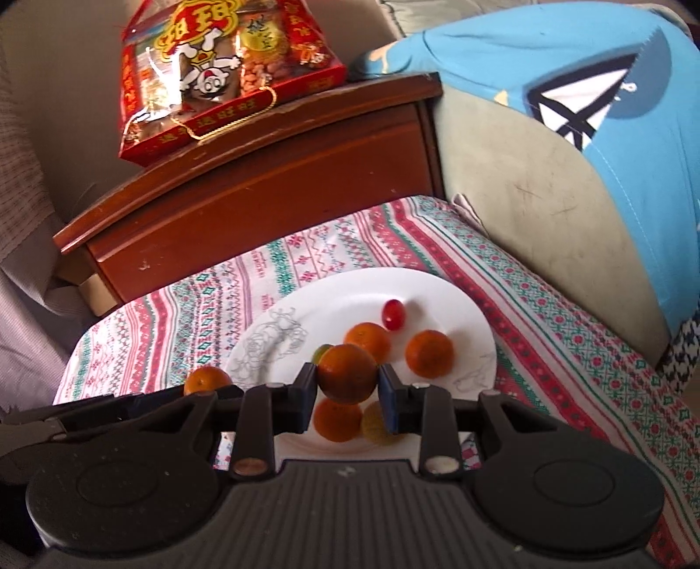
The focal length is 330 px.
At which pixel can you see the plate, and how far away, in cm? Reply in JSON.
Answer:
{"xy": [437, 288], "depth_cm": 25.8}

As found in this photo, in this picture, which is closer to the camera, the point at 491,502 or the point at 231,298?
the point at 491,502

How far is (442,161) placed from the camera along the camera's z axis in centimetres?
38.0

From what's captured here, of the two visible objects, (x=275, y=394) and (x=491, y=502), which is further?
(x=275, y=394)

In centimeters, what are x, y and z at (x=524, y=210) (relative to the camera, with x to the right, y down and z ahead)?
(16.8, -7.9, 26.8)

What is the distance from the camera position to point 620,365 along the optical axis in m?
0.157

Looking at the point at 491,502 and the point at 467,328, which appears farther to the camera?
the point at 467,328

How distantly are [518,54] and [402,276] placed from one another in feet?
0.716

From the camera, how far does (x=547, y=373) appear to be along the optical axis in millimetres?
180

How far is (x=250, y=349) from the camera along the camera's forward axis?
0.263m

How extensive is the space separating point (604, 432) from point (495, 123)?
26.5cm

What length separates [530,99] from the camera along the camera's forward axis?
19.0cm

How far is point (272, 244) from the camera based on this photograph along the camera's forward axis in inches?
14.45

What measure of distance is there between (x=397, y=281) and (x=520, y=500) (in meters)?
0.243

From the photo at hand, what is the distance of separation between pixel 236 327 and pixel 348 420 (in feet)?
0.573

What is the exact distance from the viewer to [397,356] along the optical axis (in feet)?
0.758

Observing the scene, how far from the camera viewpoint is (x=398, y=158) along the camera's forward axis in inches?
14.11

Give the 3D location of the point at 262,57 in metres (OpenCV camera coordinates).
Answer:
(-0.131, -0.363, 0.392)
